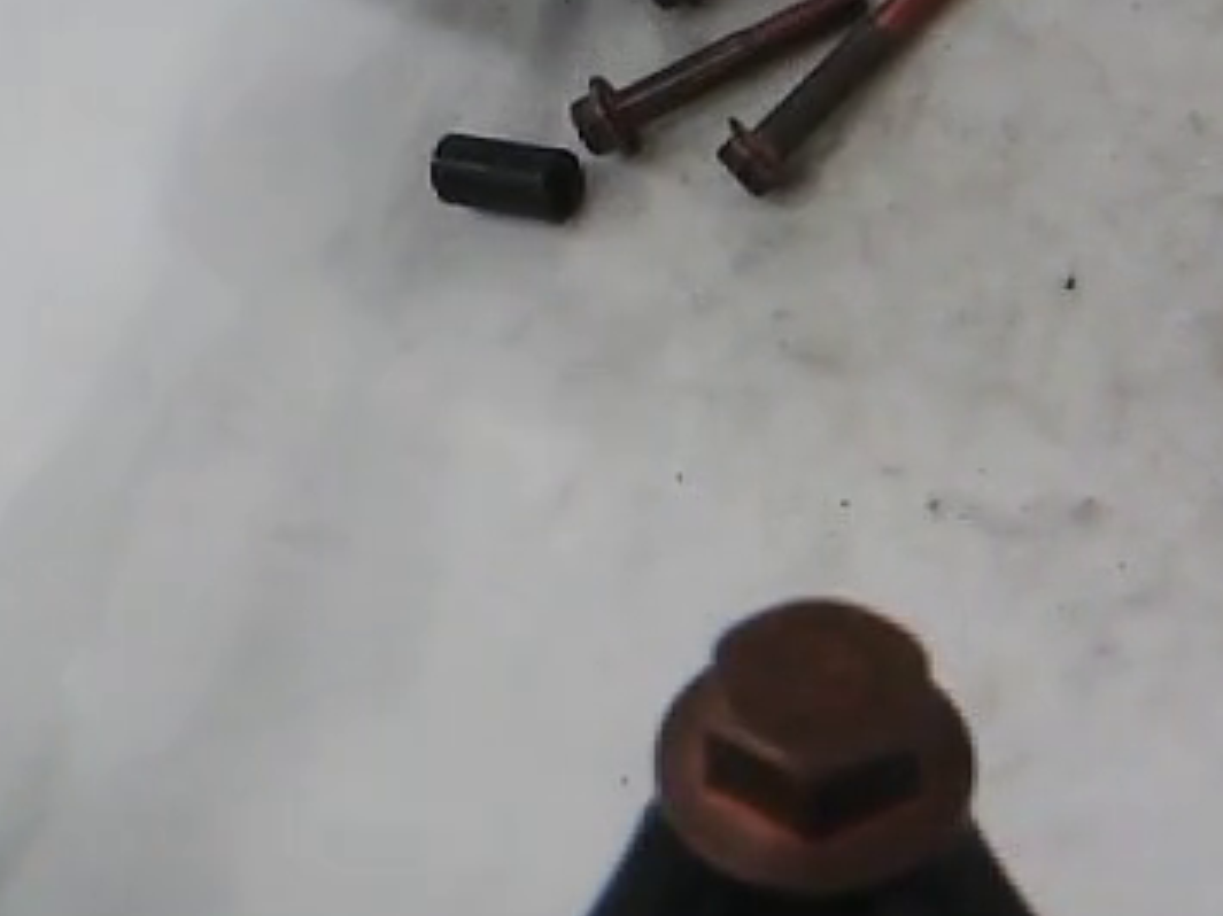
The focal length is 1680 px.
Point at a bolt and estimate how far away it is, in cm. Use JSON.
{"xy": [818, 742], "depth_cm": 10.1}
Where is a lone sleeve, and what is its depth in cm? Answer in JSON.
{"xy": [504, 180], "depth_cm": 39.9}
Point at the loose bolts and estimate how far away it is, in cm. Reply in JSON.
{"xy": [745, 63], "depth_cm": 39.1}
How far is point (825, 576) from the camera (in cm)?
36.4
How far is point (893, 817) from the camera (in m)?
0.104
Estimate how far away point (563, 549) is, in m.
0.391
